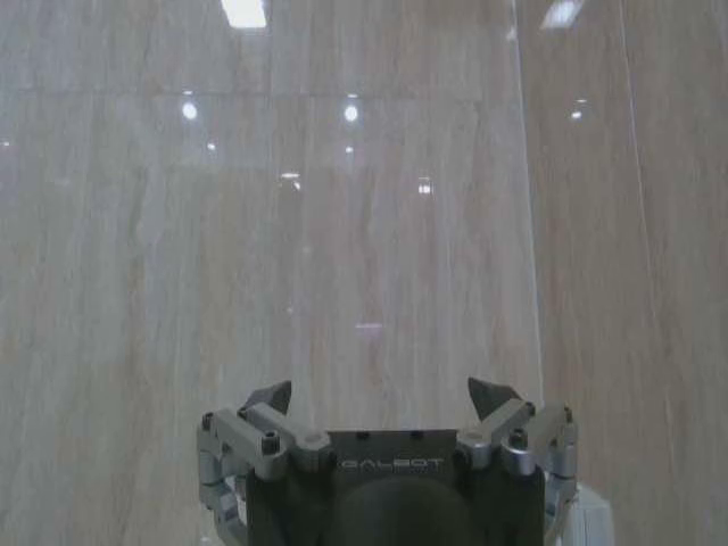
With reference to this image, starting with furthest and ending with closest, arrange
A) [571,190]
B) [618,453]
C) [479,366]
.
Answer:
1. [479,366]
2. [571,190]
3. [618,453]

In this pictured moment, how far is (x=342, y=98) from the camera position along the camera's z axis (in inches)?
26.91

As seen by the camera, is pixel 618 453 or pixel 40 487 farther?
pixel 40 487

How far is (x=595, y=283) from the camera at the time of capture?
51.8 centimetres

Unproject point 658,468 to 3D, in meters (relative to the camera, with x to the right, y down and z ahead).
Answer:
(0.336, 0.164, 0.419)

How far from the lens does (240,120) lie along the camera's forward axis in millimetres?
666

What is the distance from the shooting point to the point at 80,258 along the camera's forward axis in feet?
2.034

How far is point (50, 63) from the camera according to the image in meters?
0.661

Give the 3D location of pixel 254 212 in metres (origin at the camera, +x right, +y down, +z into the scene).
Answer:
(-0.198, -0.088, 0.646)

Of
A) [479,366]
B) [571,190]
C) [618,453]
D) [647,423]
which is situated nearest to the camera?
[647,423]

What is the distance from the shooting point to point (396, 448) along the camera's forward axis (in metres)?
0.138

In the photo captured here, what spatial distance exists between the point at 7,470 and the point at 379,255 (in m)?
0.640

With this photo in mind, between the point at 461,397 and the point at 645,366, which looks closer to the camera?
the point at 645,366

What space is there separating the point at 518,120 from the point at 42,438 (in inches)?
36.12

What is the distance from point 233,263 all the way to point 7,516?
441mm

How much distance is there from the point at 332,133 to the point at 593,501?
0.585 meters

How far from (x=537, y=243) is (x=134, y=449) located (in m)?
0.732

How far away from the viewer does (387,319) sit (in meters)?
0.636

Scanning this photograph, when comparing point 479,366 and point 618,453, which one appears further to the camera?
point 479,366

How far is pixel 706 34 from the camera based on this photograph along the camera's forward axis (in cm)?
35.7

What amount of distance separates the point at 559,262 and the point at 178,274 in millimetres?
641

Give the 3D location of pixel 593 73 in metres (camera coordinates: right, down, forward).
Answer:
(0.322, -0.219, 0.518)

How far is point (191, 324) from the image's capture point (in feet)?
2.020
